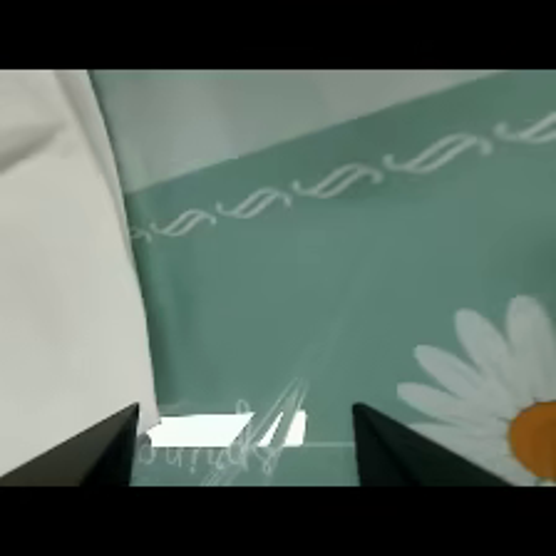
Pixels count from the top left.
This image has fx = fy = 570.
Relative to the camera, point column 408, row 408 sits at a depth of 25.9 cm.
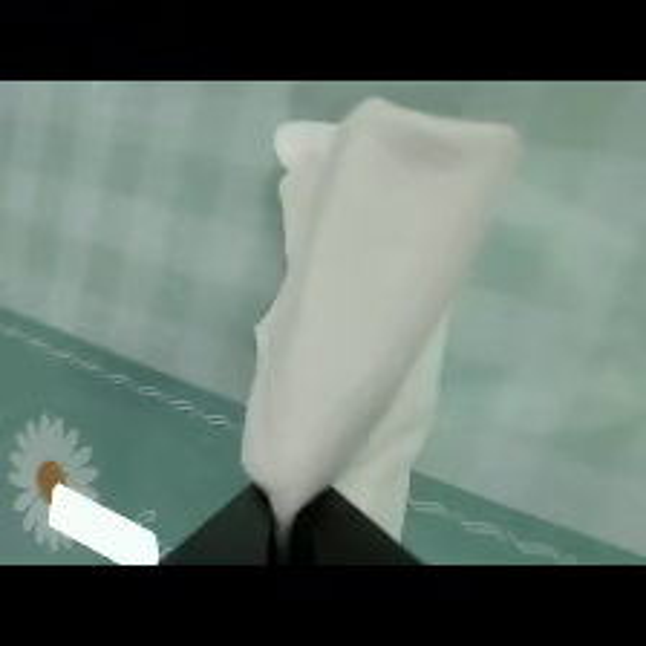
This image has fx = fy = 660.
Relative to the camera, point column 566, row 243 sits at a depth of 35.6 cm.
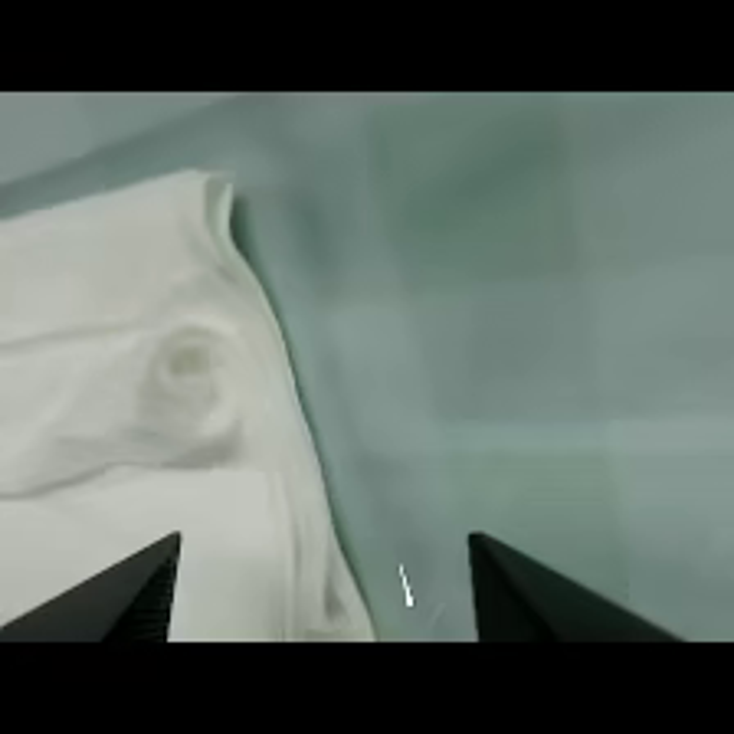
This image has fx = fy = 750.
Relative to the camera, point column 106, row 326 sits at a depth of 25.3 cm.
